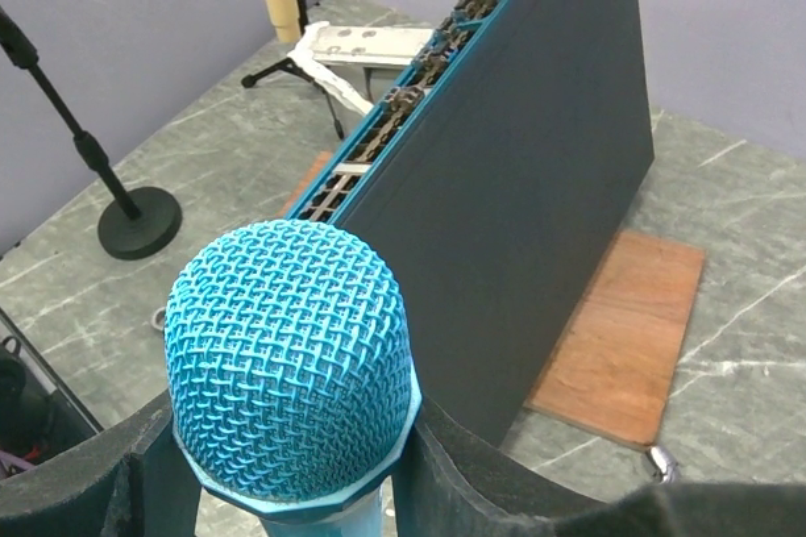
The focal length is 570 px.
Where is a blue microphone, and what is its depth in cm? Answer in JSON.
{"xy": [295, 398], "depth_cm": 8.7}
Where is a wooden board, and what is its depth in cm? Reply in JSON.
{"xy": [602, 388], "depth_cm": 51.2}
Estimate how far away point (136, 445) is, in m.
0.10
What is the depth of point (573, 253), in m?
0.51
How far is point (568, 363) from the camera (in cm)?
53.0
